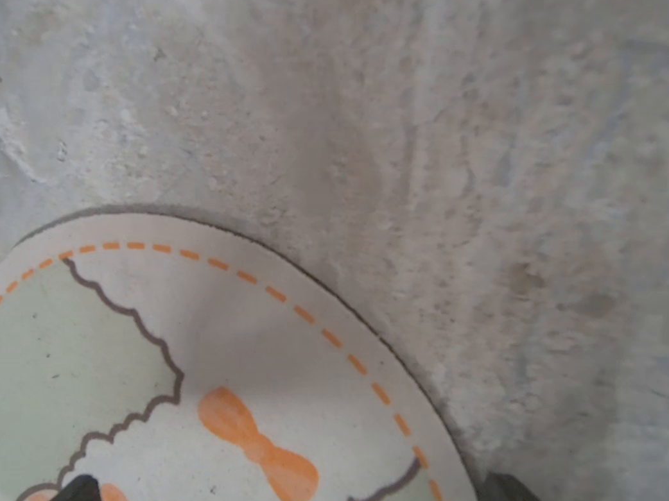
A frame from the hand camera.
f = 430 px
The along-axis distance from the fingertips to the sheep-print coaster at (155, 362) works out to 3.1 cm.
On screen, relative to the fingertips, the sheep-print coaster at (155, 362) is higher.
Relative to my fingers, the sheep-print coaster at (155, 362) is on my left.
